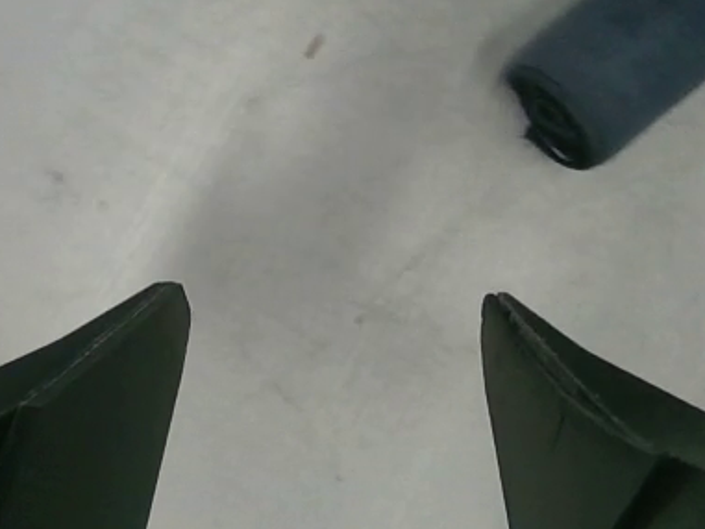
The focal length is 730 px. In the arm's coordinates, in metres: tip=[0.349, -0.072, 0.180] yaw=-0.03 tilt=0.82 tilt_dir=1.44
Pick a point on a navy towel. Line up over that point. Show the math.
Navy towel: at (631, 49)
Going straight down, the gripper lands at: (308, 232)
Gap right in the image ≈ 0.121 m
Gap up in the image ≈ 0.075 m
Image right, in the arm's axes = (cos(yaw), sin(yaw)) = (cos(-0.03), sin(-0.03)) = (1.000, -0.030)
Image up, in the arm's axes = (-sin(yaw), cos(yaw)) = (0.030, 1.000)
Move = gap right · image right + gap up · image up = 0.121 · (1.000, -0.030) + 0.075 · (0.030, 1.000) = (0.123, 0.071) m
Goal = tip + move = (0.349, -0.072) + (0.123, 0.071) = (0.472, -0.001) m
Length of the move = √(0.123² + 0.071²) = 0.142 m
Lined up before moving (within 0.02 m)? 0.142 ≥ 0.02, so no
